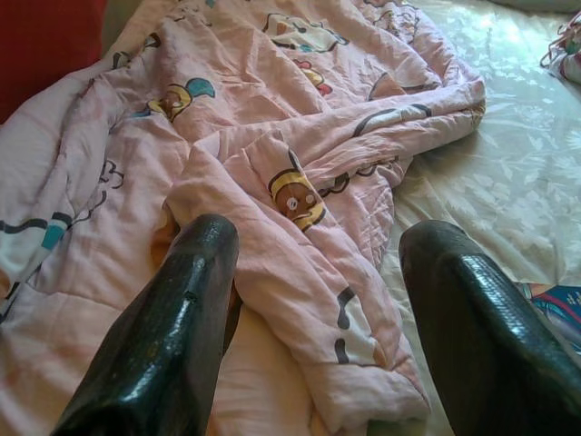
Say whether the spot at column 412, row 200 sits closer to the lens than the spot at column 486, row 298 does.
No

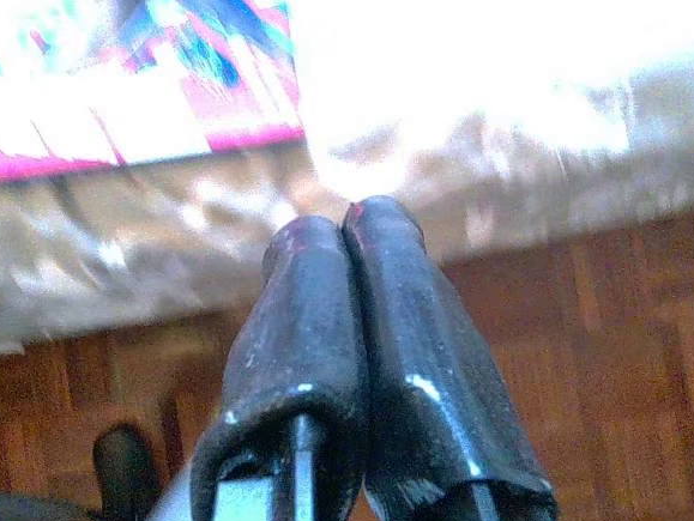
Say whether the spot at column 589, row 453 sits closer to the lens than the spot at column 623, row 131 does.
No

